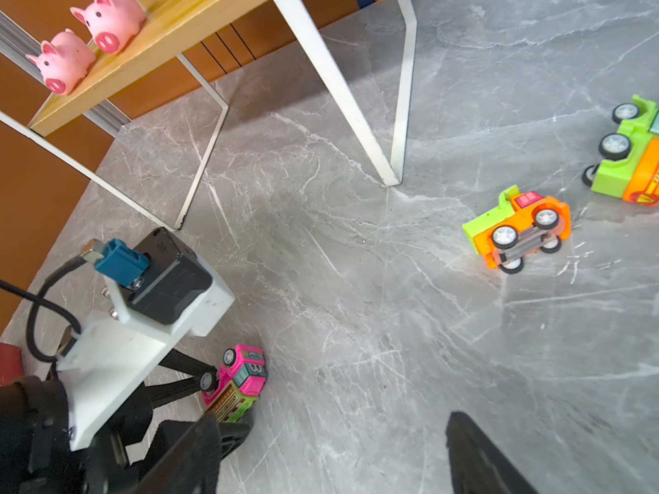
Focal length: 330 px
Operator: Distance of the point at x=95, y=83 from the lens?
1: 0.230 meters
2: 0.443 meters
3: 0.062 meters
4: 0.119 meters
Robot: 1
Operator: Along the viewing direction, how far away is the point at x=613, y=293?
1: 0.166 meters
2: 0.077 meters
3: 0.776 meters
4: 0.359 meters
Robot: 1
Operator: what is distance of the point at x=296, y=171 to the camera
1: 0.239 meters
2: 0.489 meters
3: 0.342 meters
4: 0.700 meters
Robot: 3
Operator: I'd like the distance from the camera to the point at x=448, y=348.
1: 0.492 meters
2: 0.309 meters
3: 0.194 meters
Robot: 3
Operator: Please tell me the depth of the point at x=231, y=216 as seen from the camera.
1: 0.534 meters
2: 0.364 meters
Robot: 2
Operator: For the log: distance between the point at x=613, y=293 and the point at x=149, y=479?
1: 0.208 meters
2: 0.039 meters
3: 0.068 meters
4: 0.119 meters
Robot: 1
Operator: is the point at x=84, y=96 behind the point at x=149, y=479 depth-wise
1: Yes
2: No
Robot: 1
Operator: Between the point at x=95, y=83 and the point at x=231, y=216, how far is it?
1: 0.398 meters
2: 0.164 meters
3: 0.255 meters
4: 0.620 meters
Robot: 2
